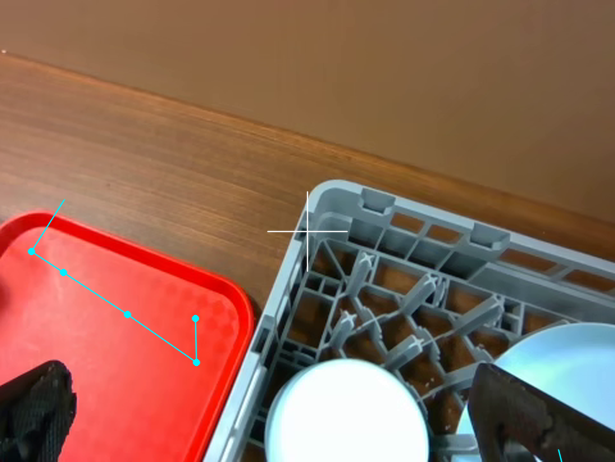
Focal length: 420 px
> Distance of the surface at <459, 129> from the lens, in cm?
44.1 centimetres
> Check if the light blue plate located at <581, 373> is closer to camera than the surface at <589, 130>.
yes
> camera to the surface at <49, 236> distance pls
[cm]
42.5 centimetres
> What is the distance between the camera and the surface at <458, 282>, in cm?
41.9 centimetres
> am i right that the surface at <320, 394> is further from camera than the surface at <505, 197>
no
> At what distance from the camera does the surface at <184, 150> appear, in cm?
49.5 centimetres
